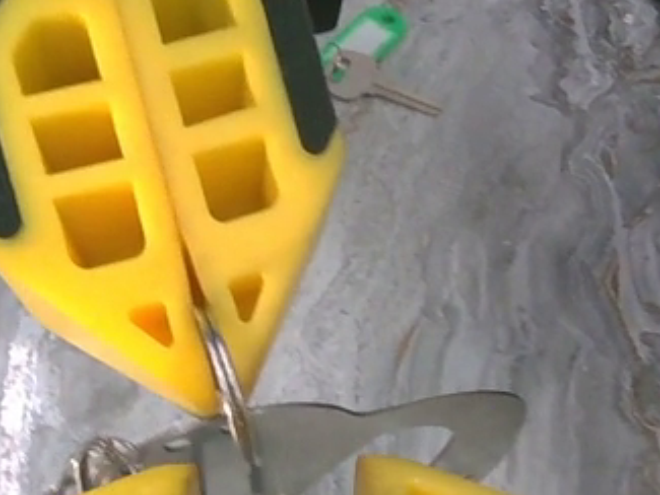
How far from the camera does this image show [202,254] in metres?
0.10

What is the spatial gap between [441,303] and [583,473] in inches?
2.82

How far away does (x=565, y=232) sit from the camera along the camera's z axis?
0.30 metres

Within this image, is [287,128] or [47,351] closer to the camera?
[287,128]

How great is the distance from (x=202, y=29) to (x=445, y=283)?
0.642 ft

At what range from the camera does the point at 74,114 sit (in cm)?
10.2

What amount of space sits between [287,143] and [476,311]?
19.3cm

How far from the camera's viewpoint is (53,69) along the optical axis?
0.11m

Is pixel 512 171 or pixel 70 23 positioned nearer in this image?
pixel 70 23

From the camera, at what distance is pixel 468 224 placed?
307mm

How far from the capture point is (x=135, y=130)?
4.06 inches

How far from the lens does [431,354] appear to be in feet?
0.92

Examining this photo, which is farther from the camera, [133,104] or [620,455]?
[620,455]

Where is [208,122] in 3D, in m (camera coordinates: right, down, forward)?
(-0.017, -0.017, 0.106)

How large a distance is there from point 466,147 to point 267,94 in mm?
228

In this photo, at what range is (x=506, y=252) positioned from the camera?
0.30 metres

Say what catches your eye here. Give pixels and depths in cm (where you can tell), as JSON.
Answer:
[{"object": "keyring", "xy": [230, 392]}, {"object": "green-headed key", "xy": [364, 39], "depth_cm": 35.4}]

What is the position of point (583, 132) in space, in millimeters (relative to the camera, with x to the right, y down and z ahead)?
(103, -47, 329)
